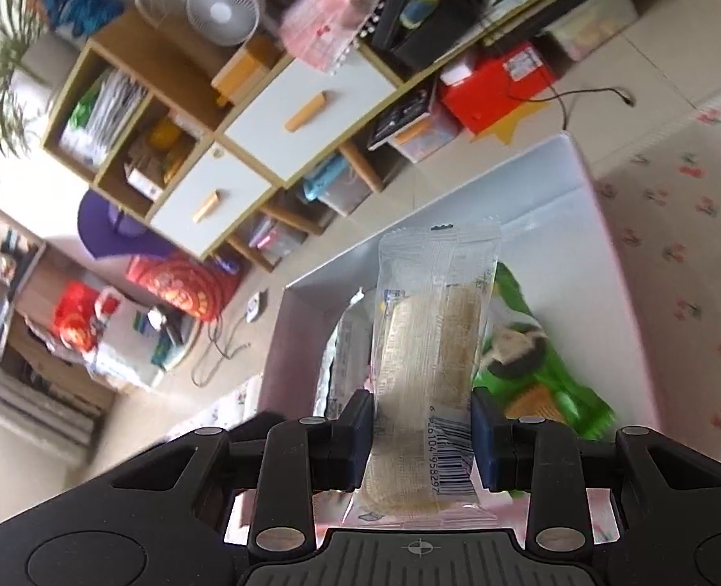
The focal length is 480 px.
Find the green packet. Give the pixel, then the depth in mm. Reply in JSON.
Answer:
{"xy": [536, 367], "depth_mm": 190}

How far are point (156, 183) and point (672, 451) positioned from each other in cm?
130.1

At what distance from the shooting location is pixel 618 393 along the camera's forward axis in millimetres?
193

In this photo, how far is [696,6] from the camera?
65.4 cm

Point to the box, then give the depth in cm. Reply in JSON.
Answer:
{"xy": [612, 253], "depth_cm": 18.4}

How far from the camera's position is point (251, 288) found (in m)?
1.458

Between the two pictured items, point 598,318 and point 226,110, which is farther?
point 226,110

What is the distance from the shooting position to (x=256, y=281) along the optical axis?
4.777 feet

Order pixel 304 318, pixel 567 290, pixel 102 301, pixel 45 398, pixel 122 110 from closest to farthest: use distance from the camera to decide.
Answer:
pixel 567 290 < pixel 304 318 < pixel 122 110 < pixel 102 301 < pixel 45 398

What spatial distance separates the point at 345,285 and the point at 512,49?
73.7 centimetres

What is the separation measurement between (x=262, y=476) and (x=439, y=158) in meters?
1.051

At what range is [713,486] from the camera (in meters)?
0.059

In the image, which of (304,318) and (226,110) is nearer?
(304,318)

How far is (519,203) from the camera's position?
0.945ft

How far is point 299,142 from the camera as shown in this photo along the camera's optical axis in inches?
40.87

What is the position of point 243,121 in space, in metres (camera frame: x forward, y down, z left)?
(0.997, -0.376, 0.268)

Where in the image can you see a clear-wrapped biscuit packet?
(433, 347)

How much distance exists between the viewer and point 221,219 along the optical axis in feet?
4.013

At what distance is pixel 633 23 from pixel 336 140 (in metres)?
0.709

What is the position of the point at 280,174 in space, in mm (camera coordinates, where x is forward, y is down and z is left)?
(1109, -281, 195)
